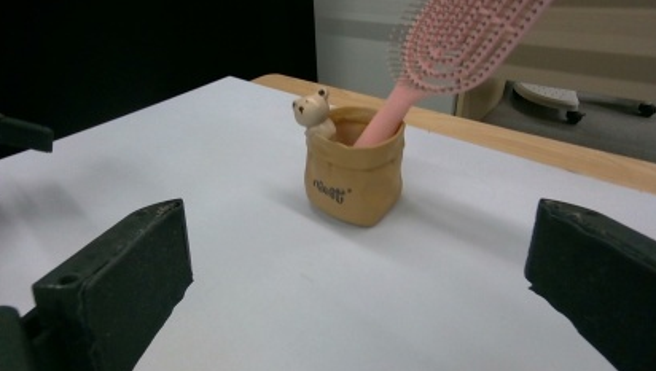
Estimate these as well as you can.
In the real scene, the brush at (457, 45) and the holder at (355, 174) are separated by 4.3 inches, point to point.
Comparing the point at (597, 78) with the brush at (457, 45), the object at greater depth is the point at (597, 78).
The estimated distance from the point at (597, 78) to the point at (255, 241) is 53.5 inches.
The holder at (355, 174) is at a depth of 10.0 inches.
